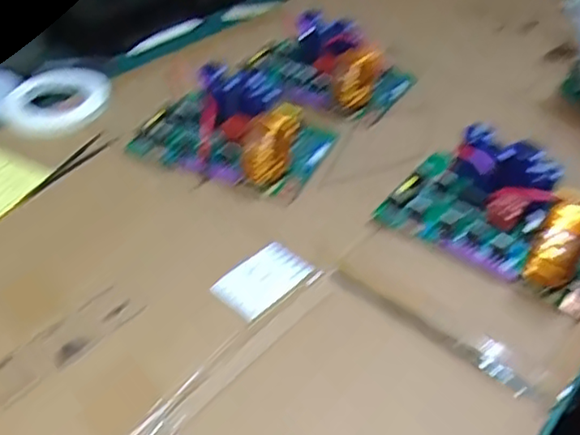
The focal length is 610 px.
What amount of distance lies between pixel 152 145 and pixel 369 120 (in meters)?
0.251

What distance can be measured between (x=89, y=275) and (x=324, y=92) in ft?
1.145

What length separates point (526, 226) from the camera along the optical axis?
547 mm

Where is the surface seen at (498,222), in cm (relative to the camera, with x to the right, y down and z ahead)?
(19.0, 0.4, 56.5)

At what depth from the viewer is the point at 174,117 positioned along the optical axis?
2.137 ft

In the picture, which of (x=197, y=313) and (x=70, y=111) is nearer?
(x=197, y=313)

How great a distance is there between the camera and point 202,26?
2.974 ft

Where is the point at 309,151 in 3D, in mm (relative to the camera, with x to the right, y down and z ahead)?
(20, -70, 650)

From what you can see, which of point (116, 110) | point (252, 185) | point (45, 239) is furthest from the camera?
point (116, 110)

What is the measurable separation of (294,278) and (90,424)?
0.659 feet

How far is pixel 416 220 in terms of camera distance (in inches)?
22.01

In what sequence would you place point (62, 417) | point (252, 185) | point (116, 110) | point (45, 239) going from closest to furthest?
point (62, 417) → point (45, 239) → point (252, 185) → point (116, 110)

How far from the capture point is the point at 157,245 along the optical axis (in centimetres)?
54.8

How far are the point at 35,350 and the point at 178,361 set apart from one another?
4.35 inches

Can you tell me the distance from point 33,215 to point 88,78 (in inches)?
9.09

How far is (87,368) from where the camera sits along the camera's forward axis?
0.450m

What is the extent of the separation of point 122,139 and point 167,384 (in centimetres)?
30.7

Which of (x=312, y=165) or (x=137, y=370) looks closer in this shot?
(x=137, y=370)

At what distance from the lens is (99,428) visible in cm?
42.0

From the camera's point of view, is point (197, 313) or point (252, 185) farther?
point (252, 185)

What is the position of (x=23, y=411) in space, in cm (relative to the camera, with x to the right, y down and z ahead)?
(-18.6, 13.6, 42.7)

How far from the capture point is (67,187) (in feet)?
1.979

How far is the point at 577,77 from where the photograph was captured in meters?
0.729
